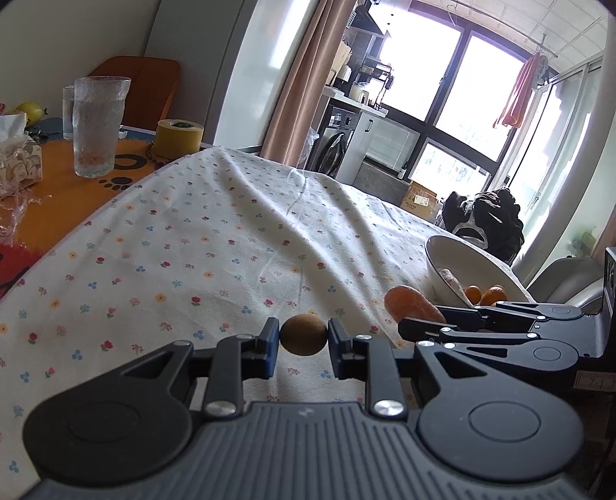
closer to viewer the peeled orange segment at x=409, y=304 vs the glossy white bowl at x=442, y=250	The peeled orange segment.
the squat yellow tape roll at x=179, y=139 camera distance	15.1 inches.
distance between the tabletop at x=216, y=246 and the small brown fruit at x=303, y=334	5.9 inches.
point x=171, y=284 distance from lens	7.7 inches.
camera depth of the small brown fruit at x=303, y=334	5.3 inches.
